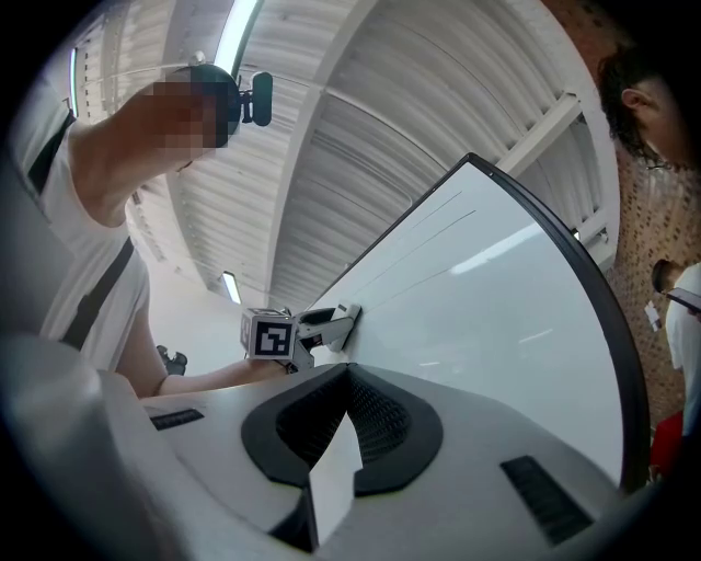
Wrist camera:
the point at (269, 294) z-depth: 3.4 meters
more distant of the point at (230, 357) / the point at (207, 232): the point at (230, 357)
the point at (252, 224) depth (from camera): 2.0 meters
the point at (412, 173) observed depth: 1.3 meters
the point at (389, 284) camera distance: 0.3 meters
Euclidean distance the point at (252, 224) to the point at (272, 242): 0.4 meters
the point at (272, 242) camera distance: 2.0 meters
